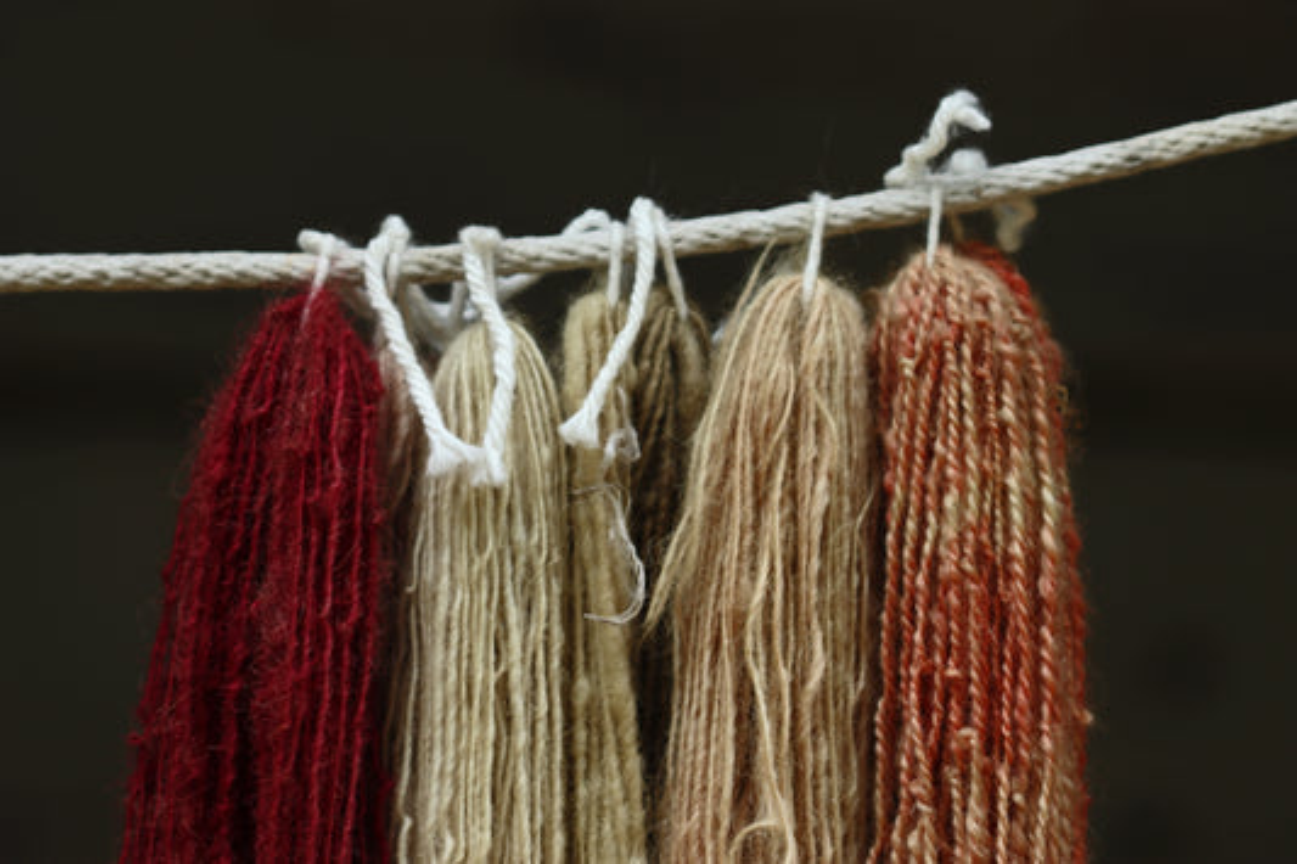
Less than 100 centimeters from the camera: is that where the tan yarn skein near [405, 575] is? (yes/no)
yes
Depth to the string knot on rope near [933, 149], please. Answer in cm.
60.7 centimeters
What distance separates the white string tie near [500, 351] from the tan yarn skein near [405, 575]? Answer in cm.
7.2 centimeters
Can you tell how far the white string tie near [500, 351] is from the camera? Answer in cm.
59.9 centimeters
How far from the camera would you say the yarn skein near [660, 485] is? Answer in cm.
62.7 centimeters
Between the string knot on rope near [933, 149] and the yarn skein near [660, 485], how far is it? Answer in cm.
12.5 centimeters
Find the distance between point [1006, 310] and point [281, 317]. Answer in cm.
20.8 centimeters
